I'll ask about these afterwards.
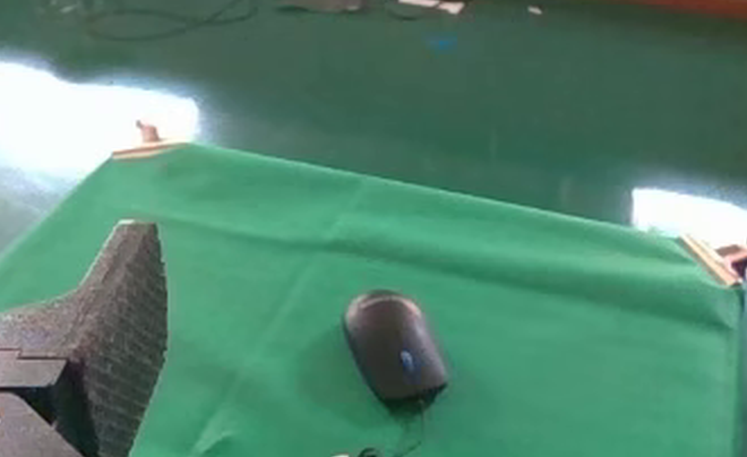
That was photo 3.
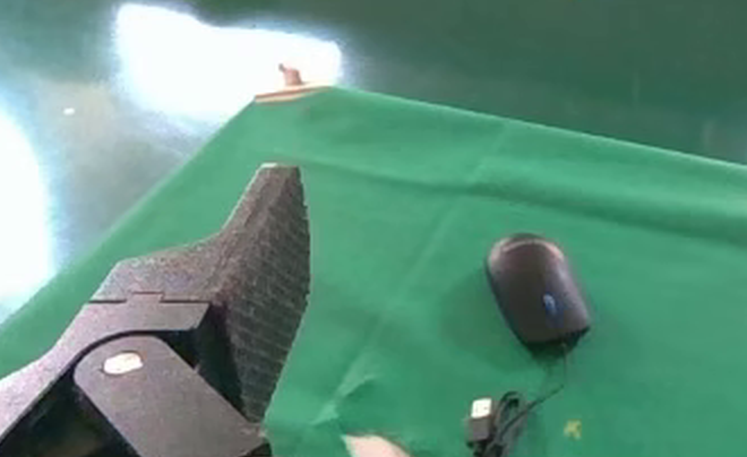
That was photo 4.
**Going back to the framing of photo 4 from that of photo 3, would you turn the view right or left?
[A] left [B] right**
[A] left

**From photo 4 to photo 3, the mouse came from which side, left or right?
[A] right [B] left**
[A] right

